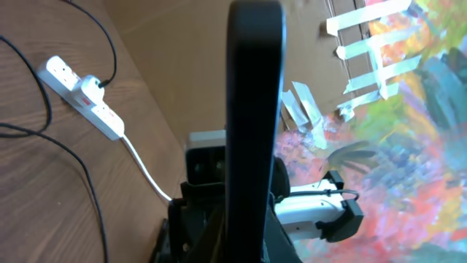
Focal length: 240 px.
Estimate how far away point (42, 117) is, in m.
0.392
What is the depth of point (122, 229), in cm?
46.6
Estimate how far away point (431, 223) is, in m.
1.199
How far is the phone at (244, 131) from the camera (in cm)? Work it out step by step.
Real size: about 1.0 cm
Endpoints: (226, 131), (275, 131)
Apparent size = 275 - 226 = 49 px
Depth = focal length * real size / apparent size = 240 * 1.0 / 49 = 4.9 cm
